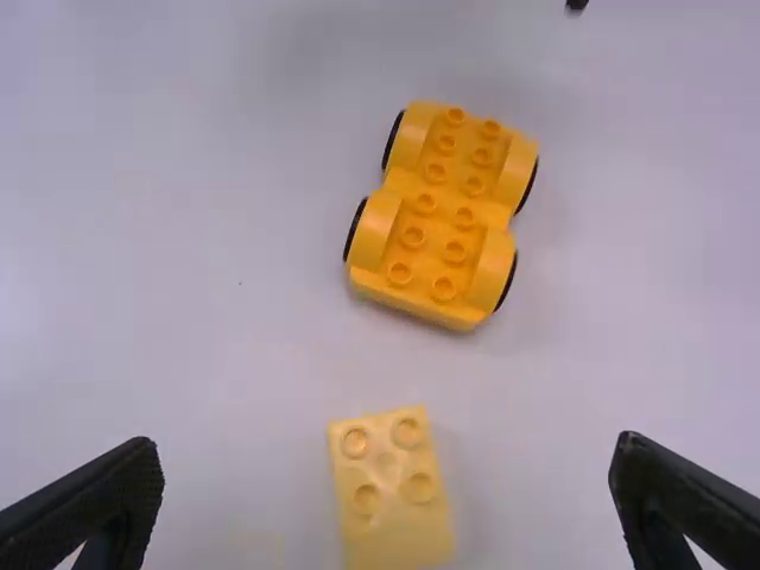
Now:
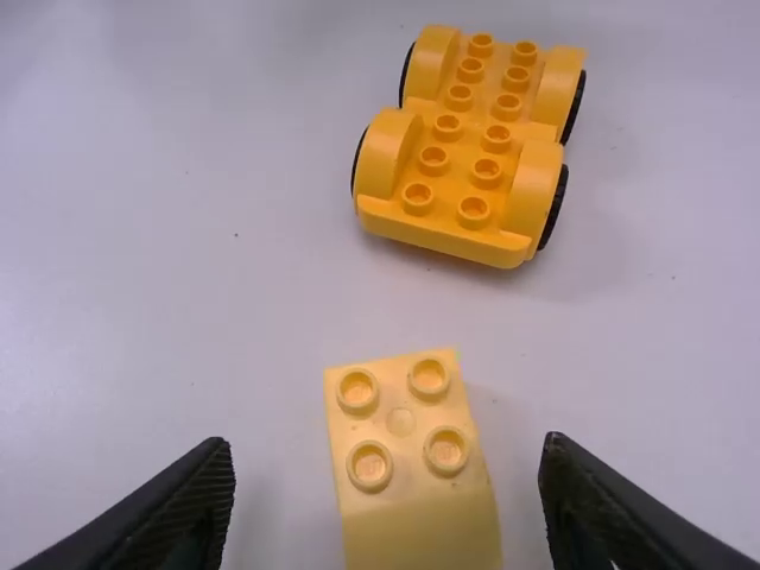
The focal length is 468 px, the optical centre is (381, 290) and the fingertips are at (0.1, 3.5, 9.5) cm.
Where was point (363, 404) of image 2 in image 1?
[360, 452]
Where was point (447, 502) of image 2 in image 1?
[419, 525]
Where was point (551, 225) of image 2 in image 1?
[503, 297]
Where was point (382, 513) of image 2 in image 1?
[375, 533]
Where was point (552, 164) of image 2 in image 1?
[507, 254]
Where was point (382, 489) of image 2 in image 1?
[374, 516]
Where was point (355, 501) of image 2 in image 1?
[355, 525]
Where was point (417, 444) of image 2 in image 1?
[398, 483]
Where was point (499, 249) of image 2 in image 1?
[461, 319]
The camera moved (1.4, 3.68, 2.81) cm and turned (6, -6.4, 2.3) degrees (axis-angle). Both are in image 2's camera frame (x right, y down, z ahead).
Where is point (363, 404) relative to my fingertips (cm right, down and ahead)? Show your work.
Match in image 1: (360, 452)
Lens distortion: small
Without the rotation = (360, 452) rotated by (-6, 6.4, -2.3) degrees = (420, 509)
Disparity in y = 509 - 404 = 105 px
Pixels from centre = 509 - 290 = 219 px
Depth = (focal length × move down - pixels from centre × move ahead) / disparity = (468 × 3.68 - 219 × 2.81) / 105 = (1722.24 - 615.39) / 105 = 1106.85 / 105 = 10.5 cm
Right of the camera = (x - centre x) × depth / focal length = (363 - 381) × 10.5 / 468 = -0.4 cm
Down from the camera = (y - centre y) × depth / focal length = (404 - 290) × 10.5 / 468 = 2.6 cm
From the fingertips = (right, down, depth) - fingertips = (-0.4, 2.6, 10.5) - (0.1, 3.5, 9.5) = (-0.5, -0.9, 1.0) cm
Is that point where the fingertips would close? maybe
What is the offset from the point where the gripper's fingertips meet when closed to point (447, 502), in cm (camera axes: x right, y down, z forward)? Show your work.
Match in image 1: (419, 525)
Lens distortion: small
Without the rotation = (419, 525) rotated by (-6, 6.4, -2.3) degrees = (488, 592)
Disparity in y = 592 - 502 = 90 px
Pixels from centre = 592 - 290 = 302 px
Depth = (focal length × move down - pixels from centre × move ahead) / disparity = (468 × 3.68 - 302 × 2.81) / 90 = (1722.24 - 848.62) / 90 = 873.62 / 90 = 9.7 cm
Right of the camera = (x - centre x) × depth / focal length = (447 - 381) × 9.7 / 468 = 1.4 cm
Down from the camera = (y - centre y) × depth / focal length = (502 - 290) × 9.7 / 468 = 4.4 cm
From the fingertips = (right, down, depth) - fingertips = (1.4, 4.4, 9.7) - (0.1, 3.5, 9.5) = (1.3, 0.9, 0.2) cm
Is that point where the fingertips would close? yes
